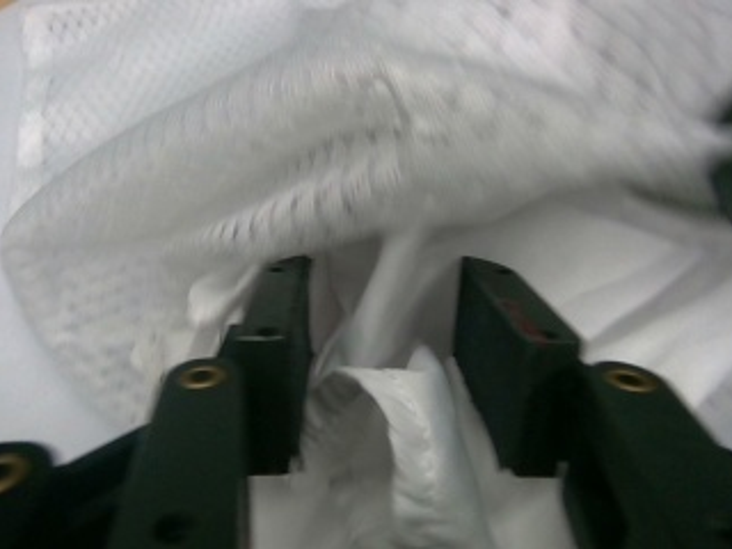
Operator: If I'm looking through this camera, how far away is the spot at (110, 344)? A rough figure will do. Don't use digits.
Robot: Fourteen centimetres.
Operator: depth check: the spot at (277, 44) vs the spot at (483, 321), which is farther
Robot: The spot at (277, 44).
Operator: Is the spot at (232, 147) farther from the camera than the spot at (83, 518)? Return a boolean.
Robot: True
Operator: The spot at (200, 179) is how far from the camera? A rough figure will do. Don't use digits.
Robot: Ten centimetres.
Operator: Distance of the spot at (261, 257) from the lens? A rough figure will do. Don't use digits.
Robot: Eleven centimetres.
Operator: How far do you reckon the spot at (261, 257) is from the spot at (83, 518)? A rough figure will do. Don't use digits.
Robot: Six centimetres.
